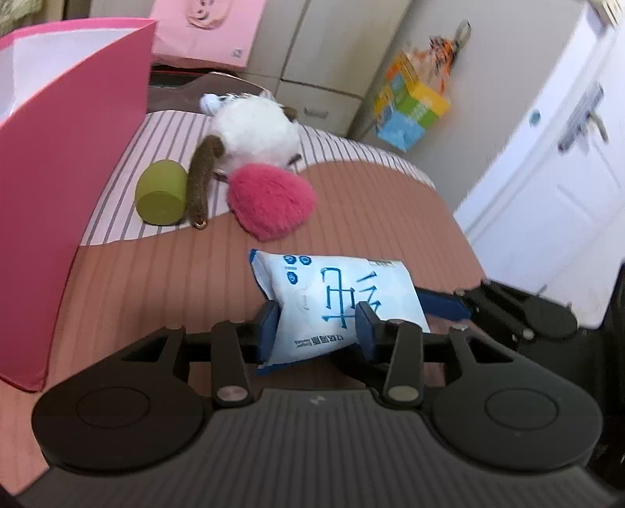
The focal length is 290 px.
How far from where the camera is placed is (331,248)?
229 mm

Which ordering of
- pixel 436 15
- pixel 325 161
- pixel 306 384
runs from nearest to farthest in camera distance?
pixel 306 384
pixel 325 161
pixel 436 15

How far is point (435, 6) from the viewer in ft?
2.186

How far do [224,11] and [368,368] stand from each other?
855 mm

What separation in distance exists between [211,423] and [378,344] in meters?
0.070

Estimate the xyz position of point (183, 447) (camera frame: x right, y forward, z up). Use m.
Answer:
(-0.025, 0.040, -0.039)

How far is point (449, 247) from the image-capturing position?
0.300 meters

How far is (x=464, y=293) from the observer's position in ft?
0.591

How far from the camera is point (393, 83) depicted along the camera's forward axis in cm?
71.9

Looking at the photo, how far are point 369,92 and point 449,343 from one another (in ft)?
3.718

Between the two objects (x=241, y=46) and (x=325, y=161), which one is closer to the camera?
(x=325, y=161)

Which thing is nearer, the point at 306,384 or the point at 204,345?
the point at 204,345

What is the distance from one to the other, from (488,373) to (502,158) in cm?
62.3

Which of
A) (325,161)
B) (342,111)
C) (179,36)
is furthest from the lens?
(342,111)

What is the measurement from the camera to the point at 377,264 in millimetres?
190

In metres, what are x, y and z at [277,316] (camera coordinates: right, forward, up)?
(-0.020, 0.145, -0.039)

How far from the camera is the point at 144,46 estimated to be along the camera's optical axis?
17.5 centimetres

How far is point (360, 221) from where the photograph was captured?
263mm

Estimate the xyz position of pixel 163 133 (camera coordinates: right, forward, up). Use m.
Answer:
(-0.151, 0.247, 0.106)

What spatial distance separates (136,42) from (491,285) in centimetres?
32.5

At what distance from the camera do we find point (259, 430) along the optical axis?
47mm

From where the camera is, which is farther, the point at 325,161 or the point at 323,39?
the point at 323,39

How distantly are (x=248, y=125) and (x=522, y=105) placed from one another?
57.9 cm
